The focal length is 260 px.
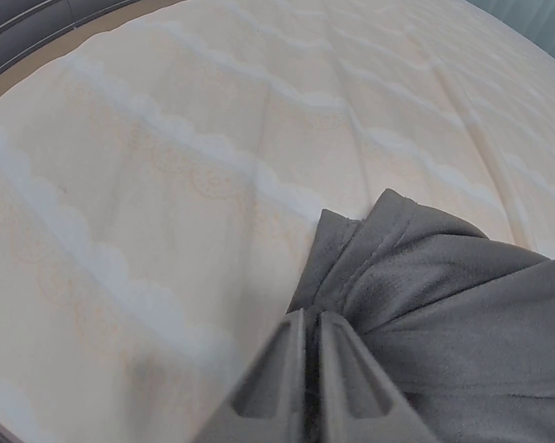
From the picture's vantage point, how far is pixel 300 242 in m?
0.115

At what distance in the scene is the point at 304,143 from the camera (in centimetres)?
14.4

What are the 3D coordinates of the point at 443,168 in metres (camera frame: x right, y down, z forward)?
(0.110, -0.034, 0.148)

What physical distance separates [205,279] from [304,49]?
0.684ft

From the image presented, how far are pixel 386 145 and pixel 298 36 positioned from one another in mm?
154

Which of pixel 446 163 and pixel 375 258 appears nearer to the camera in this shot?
pixel 375 258

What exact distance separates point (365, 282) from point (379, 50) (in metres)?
0.253

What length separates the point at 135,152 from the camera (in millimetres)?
126

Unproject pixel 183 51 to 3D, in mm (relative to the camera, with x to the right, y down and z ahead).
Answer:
(-77, -129, 171)

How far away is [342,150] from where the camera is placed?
5.66 inches

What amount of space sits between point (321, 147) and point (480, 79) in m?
0.278

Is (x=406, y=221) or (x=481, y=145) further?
(x=481, y=145)

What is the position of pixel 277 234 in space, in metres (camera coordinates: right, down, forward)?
(0.000, 0.006, 0.116)

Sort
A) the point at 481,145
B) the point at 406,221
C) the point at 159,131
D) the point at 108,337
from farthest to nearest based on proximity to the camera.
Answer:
the point at 481,145
the point at 159,131
the point at 406,221
the point at 108,337

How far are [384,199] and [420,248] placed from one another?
2.9 centimetres

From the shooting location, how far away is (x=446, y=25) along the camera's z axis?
0.334 m

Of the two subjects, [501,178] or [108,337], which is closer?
[108,337]

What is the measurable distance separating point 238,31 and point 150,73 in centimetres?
9.7

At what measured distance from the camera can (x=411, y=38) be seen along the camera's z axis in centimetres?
24.8

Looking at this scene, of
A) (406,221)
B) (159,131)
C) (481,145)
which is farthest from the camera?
(481,145)

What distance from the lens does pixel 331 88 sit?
0.568 feet

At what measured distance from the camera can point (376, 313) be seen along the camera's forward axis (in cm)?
9.5

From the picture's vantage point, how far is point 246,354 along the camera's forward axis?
92 millimetres
